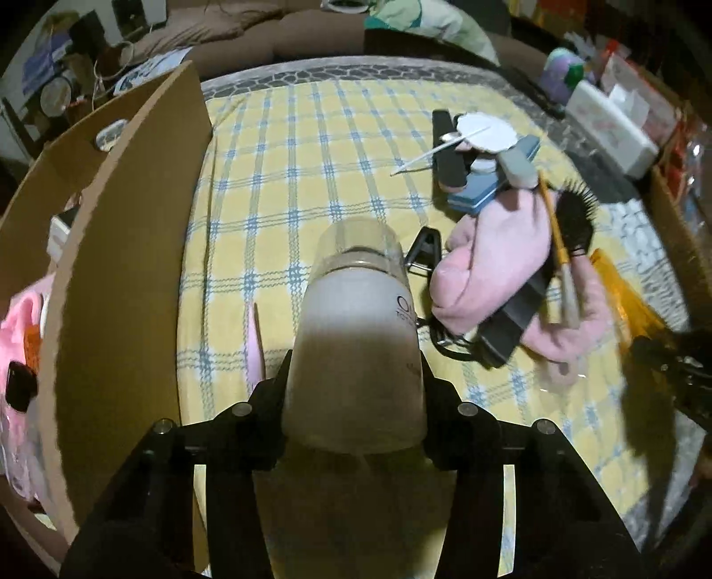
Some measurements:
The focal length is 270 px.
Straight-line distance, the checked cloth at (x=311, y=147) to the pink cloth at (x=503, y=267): 7 inches.
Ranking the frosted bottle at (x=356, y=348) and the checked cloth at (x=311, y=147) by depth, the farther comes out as the checked cloth.
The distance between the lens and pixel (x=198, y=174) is 8 inches.
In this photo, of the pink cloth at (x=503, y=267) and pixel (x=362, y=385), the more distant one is the pink cloth at (x=503, y=267).
